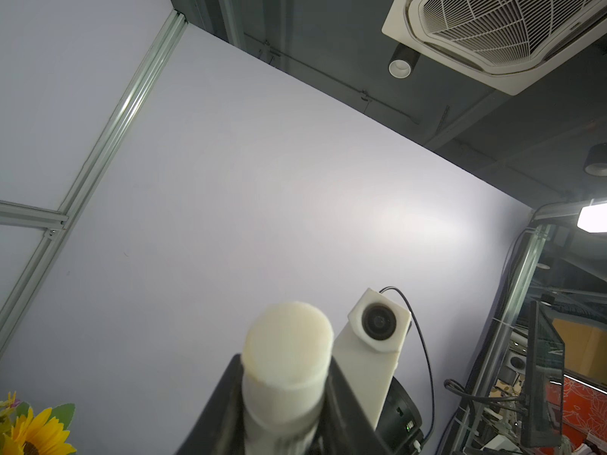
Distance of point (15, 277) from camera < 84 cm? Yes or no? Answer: Yes
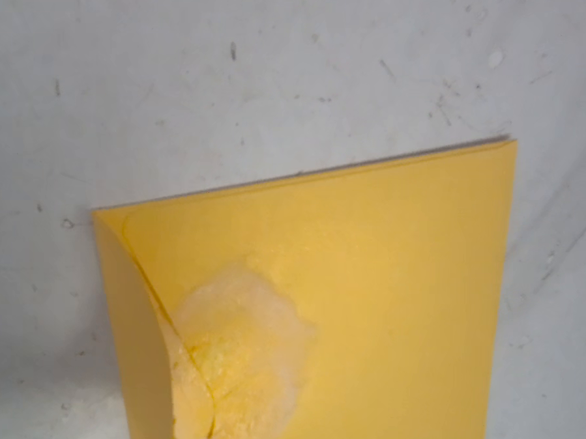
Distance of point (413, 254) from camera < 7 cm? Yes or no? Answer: No
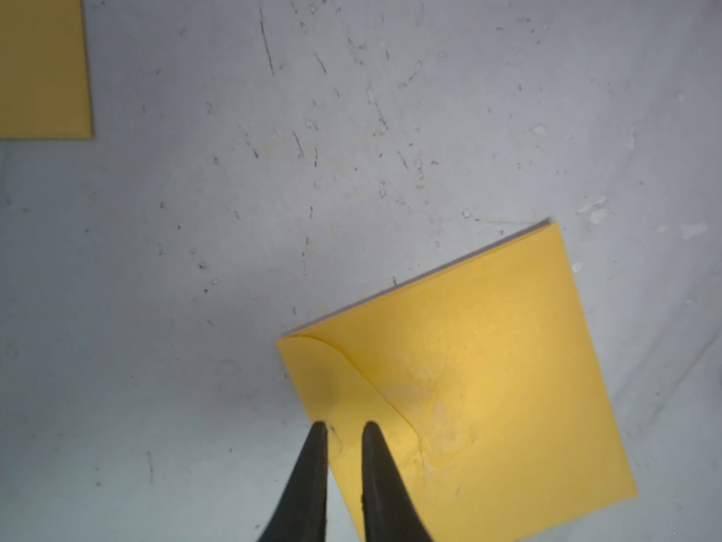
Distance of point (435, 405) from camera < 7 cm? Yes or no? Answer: No
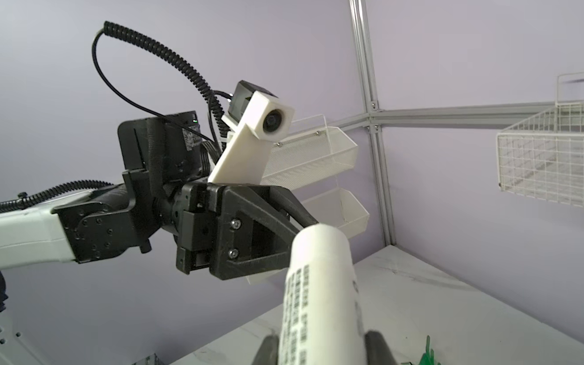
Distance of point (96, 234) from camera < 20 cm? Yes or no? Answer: No
